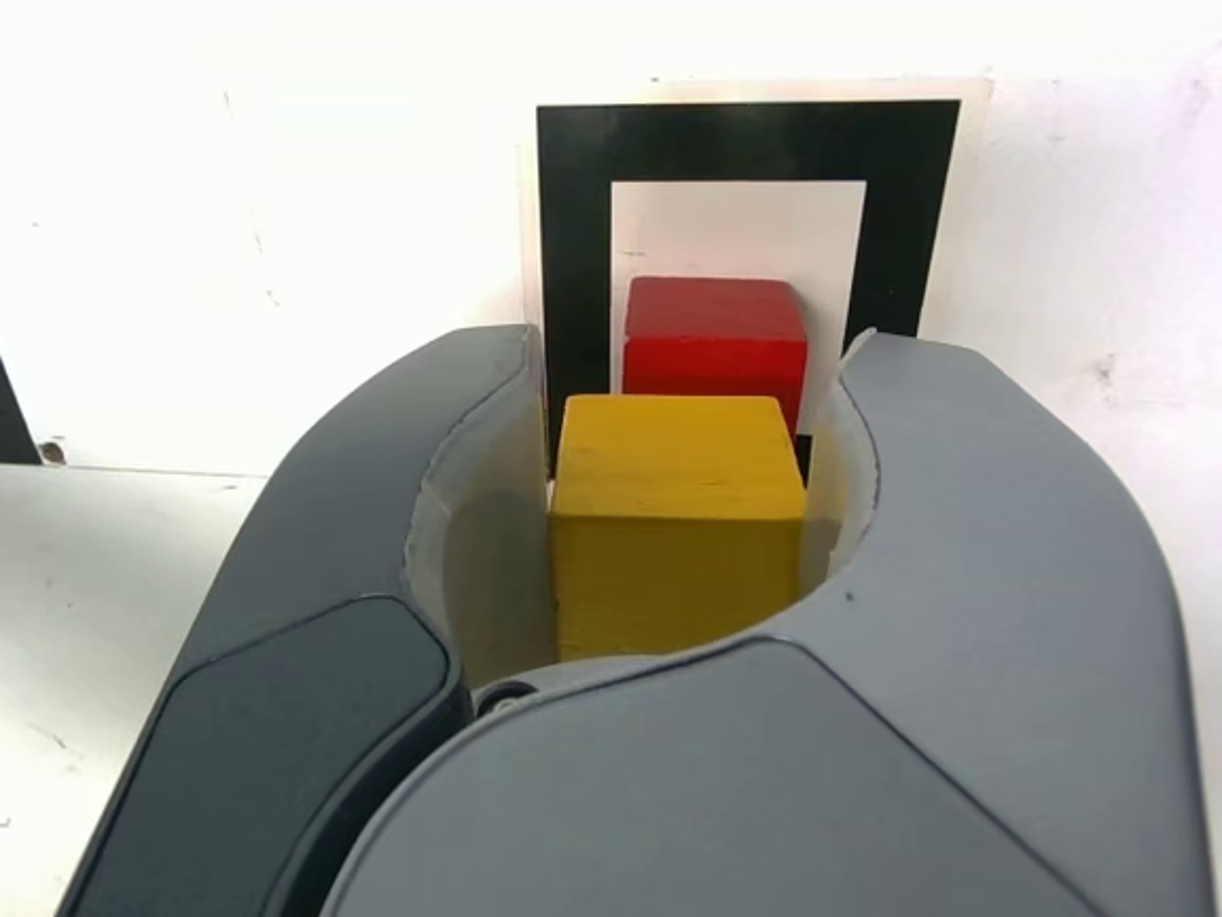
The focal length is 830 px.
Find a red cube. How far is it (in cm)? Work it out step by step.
Location: (702, 335)
Edges: (626, 336), (806, 360)
Span in pixels = √((806 − 626)² + (360 − 336)²) = 182 px
Physical span ≈ 4.0 cm
Depth = focal length × physical span ÷ span in pixels = 830 × 4.0 ÷ 182 = 18.2 cm
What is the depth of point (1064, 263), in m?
0.202
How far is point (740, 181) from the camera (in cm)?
20.2
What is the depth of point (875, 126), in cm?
19.3
